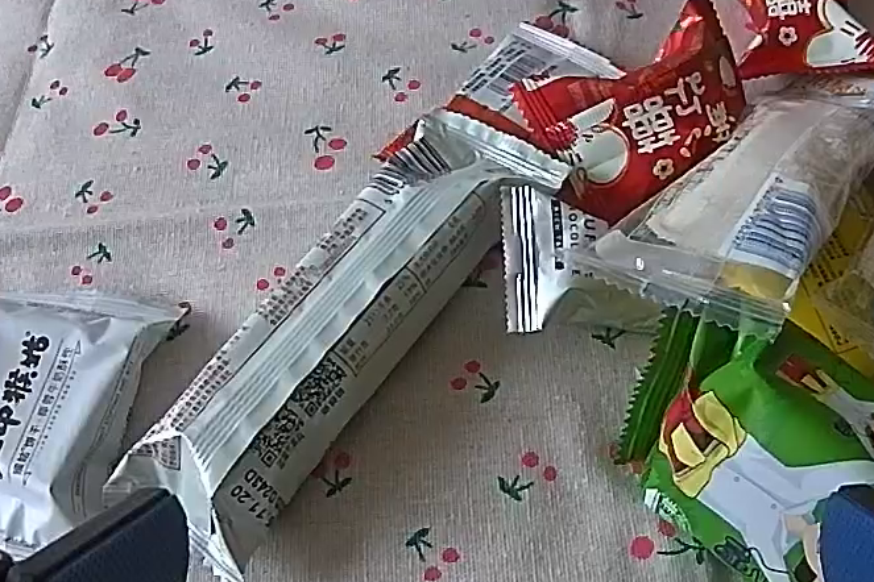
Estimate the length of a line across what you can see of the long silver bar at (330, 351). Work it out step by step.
Actual size ≈ 3.4 cm
Opposite edges: (267, 304), (379, 387)
Size in pixels = sqrt((379 - 267)^2 + (387 - 304)^2) = 139 px
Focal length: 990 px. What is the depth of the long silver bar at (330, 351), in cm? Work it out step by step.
Distance from the camera = focal length * actual size / size in pixels = 990 * 3.4 / 139 = 24.2 cm
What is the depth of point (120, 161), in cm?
29.8
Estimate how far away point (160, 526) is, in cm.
13.0
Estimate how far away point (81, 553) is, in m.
0.11
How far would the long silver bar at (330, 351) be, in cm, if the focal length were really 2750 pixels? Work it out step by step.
Distance from the camera = focal length * actual size / size in pixels = 2750 * 3.4 / 139 = 67.3 cm
